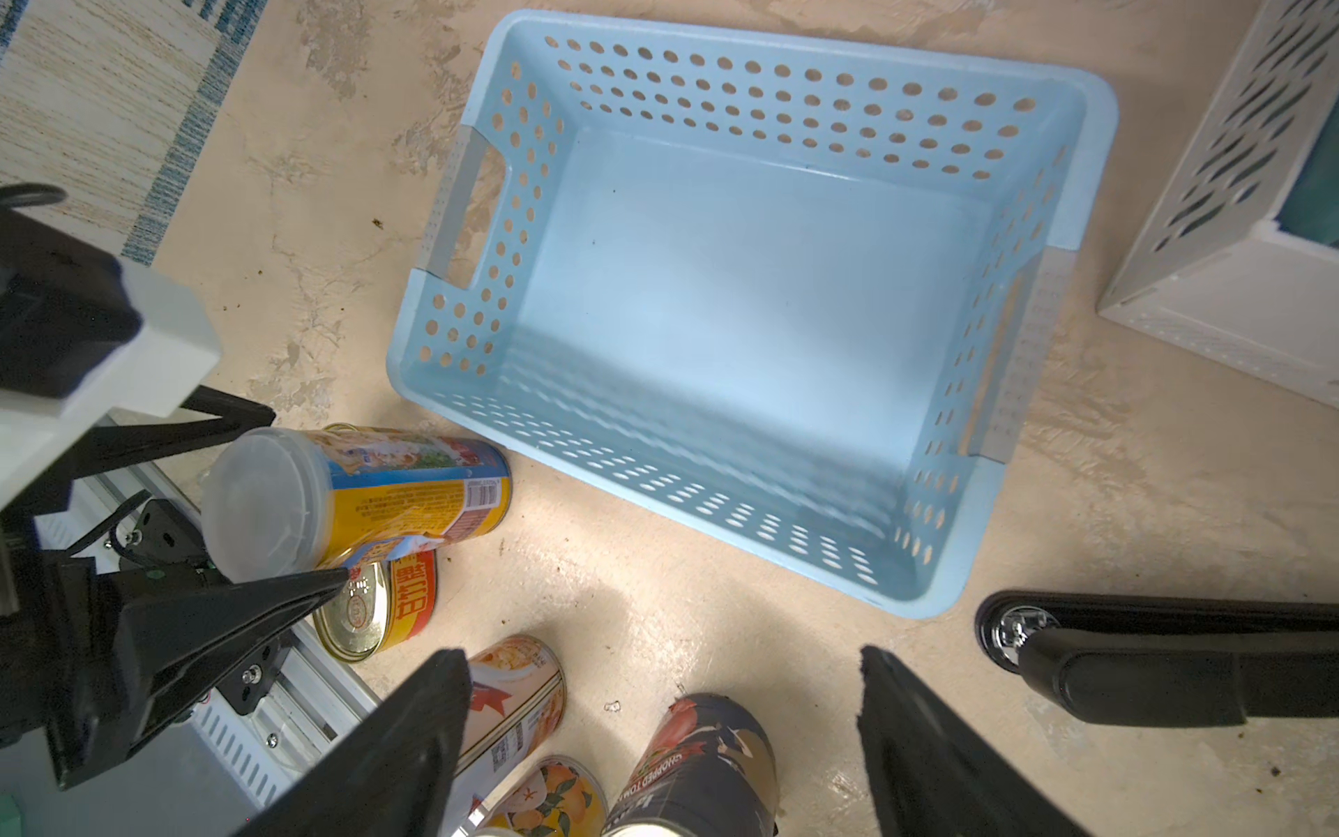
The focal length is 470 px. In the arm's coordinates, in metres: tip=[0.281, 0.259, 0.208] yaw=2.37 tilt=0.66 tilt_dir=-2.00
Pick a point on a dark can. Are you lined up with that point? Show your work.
Dark can: pixel (699, 789)
Spot straight below the gripper: (748, 557)
Gap right in the picture ≈ -0.016 m
Gap up in the picture ≈ -0.083 m
Picture right, in the arm's axes = (cos(yaw), sin(yaw)) = (cos(2.37), sin(2.37)) = (-0.717, 0.697)
Picture up, in the arm's axes = (-sin(yaw), cos(yaw)) = (-0.697, -0.717)
Move = gap right · picture right + gap up · picture up = -0.016 · (-0.717, 0.697) + (-0.083) · (-0.697, -0.717) = (0.069, 0.048) m
New position = tip + move = (0.281, 0.259) + (0.069, 0.048) = (0.350, 0.307) m
Distance to move = √(0.069² + 0.048²) = 0.084 m
Lined up (within 0.02 m)? 0.084 ≥ 0.02, so no
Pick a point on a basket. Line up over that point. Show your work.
Basket: pixel (750, 321)
Spot straight below the gripper: (748, 557)
Gap right in the picture ≈ 0.005 m
Gap up in the picture ≈ 0.136 m
Picture right, in the arm's axes = (cos(yaw), sin(yaw)) = (cos(2.37), sin(2.37)) = (-0.717, 0.697)
Picture up, in the arm's axes = (-sin(yaw), cos(yaw)) = (-0.697, -0.717)
Move = gap right · picture right + gap up · picture up = 0.005 · (-0.717, 0.697) + 0.136 · (-0.697, -0.717) = (-0.098, -0.094) m
New position = tip + move = (0.281, 0.259) + (-0.098, -0.094) = (0.183, 0.165) m
Distance to move = √((-0.098)² + (-0.094)²) = 0.136 m
Lined up before the move (within 0.02 m)? 0.136 ≥ 0.02, so no
